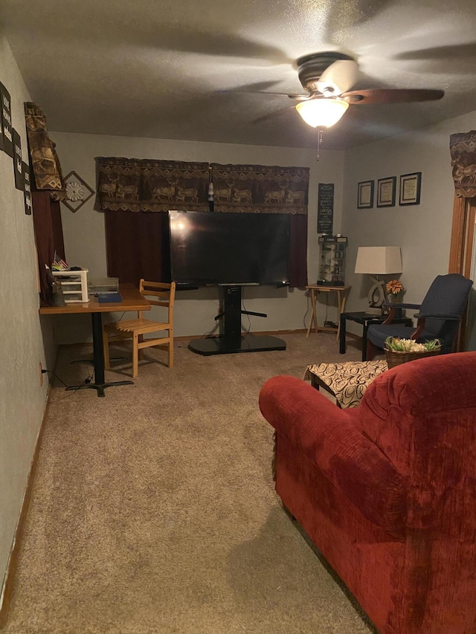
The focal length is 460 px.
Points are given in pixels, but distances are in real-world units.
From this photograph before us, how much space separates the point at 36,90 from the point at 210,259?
2.43m

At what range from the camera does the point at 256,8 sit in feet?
7.05

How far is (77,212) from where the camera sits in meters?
5.11

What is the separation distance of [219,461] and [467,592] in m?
1.53

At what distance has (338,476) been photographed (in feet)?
4.58

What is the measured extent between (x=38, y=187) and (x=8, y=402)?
1.85m

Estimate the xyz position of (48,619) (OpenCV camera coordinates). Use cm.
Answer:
(-66, 106, 161)

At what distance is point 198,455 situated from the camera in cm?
278

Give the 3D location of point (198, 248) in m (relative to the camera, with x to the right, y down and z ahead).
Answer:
(-0.45, -0.77, 5.21)

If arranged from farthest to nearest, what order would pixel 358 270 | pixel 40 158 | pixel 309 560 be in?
pixel 358 270
pixel 40 158
pixel 309 560

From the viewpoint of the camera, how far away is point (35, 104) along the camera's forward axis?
3.29 meters

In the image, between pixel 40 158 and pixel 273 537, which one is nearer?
pixel 273 537

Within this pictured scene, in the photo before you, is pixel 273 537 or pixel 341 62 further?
pixel 341 62

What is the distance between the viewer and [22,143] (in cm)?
303

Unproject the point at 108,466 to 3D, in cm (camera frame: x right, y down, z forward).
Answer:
(-75, 86, 265)

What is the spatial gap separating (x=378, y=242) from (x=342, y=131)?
138 centimetres

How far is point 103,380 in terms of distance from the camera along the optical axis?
3.86 meters

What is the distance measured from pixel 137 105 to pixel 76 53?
1.11m

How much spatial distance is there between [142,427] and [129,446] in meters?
0.28

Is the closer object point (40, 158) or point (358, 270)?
point (40, 158)

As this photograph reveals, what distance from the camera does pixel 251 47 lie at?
2600 millimetres

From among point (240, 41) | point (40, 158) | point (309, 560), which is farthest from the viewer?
point (40, 158)

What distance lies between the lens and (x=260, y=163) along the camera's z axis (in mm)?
5613
